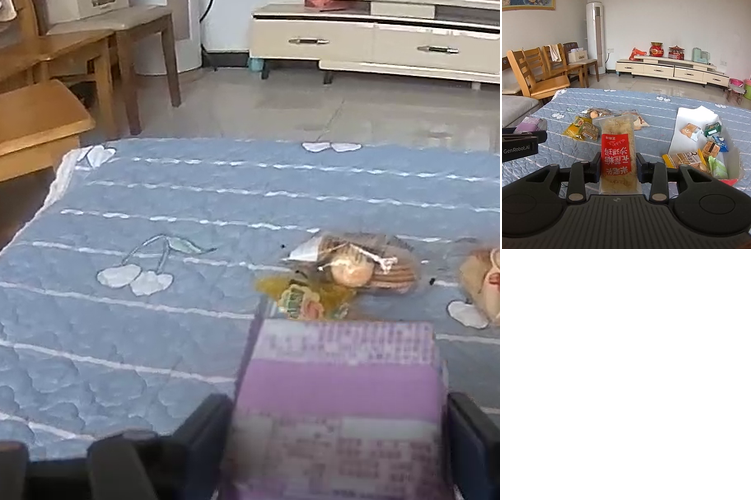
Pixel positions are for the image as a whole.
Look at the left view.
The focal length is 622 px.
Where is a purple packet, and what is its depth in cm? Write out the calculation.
Position in the image: (335, 411)
Endpoints: (235, 405), (442, 435)
Size in the image = sqrt((442 - 235)**2 + (435 - 405)**2) = 209 px
True size ~ 4.4 cm
Distance = focal length * true size / size in the image = 622 * 4.4 / 209 = 13.1 cm
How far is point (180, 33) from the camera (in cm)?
270.8
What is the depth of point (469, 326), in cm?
41.5
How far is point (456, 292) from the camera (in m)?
0.450
